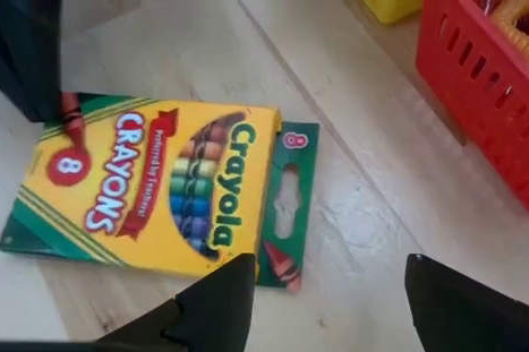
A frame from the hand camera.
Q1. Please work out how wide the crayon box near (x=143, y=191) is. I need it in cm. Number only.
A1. 9.6

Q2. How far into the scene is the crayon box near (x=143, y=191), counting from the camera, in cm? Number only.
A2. 14.4

